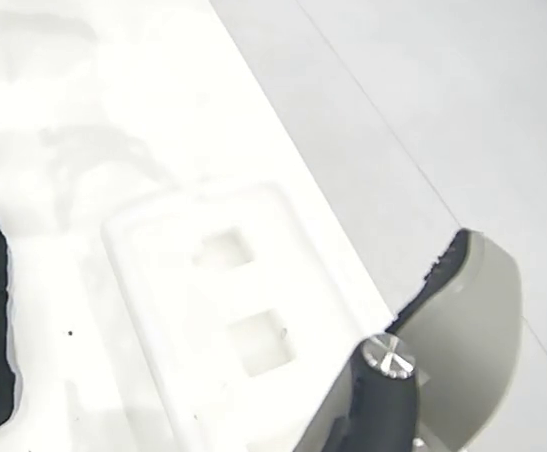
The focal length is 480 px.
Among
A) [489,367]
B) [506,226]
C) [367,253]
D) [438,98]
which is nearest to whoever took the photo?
[489,367]

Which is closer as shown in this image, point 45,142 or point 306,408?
point 306,408

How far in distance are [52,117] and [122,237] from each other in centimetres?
17.1

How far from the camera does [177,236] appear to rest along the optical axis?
450 mm

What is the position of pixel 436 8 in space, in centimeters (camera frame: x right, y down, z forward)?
(52.8, -72.4, 170.6)

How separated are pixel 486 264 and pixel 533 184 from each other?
155.0 cm

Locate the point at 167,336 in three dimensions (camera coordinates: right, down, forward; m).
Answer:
(-0.094, 0.096, 0.410)

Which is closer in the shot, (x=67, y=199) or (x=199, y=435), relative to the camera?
(x=199, y=435)

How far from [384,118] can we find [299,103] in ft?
0.811

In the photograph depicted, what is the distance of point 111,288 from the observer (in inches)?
17.48

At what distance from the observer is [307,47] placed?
4.871 ft

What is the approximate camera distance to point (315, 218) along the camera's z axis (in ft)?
1.636

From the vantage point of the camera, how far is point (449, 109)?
1526mm

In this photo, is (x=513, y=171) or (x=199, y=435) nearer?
(x=199, y=435)

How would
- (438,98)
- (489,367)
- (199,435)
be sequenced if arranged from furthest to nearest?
(438,98), (199,435), (489,367)

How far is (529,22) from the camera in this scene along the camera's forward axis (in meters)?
1.794

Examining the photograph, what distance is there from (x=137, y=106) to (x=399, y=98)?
43.75 inches

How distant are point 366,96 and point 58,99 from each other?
1103 mm

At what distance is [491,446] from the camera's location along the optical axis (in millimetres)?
1147

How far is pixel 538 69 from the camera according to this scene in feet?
5.580

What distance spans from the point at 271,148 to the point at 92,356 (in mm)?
297

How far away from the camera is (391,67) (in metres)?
1.535

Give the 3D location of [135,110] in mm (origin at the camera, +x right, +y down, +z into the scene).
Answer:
(-161, -136, 531)
